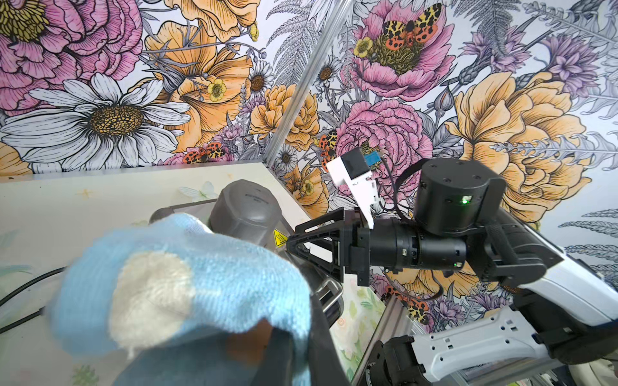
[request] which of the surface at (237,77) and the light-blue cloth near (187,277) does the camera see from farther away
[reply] the surface at (237,77)
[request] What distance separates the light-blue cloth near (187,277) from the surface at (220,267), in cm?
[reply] 1.1 cm
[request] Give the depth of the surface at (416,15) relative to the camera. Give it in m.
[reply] 0.631 m
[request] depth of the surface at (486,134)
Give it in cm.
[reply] 57.1 cm
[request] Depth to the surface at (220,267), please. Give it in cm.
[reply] 7.8 cm
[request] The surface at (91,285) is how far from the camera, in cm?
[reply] 7.7 cm
